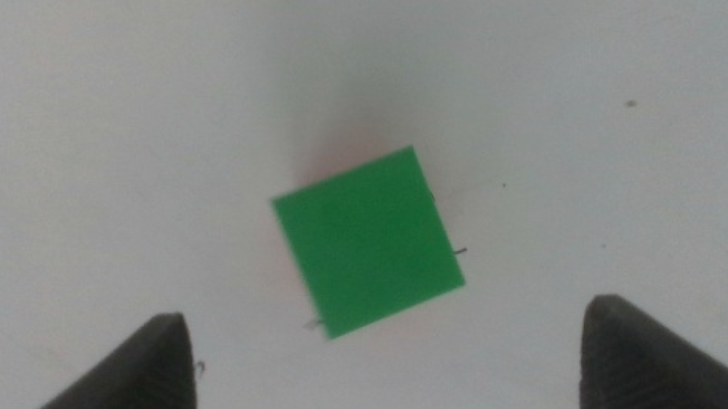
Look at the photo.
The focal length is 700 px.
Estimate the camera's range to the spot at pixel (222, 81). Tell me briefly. The spot at pixel (222, 81) sits about 32.1 cm away.
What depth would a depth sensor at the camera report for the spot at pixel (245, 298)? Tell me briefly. 32.1 cm or so.
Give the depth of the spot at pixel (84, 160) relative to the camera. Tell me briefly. 31.9 cm from the camera.
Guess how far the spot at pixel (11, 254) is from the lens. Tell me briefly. That's 31.9 cm.
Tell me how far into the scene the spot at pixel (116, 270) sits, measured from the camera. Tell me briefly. About 32.0 cm.
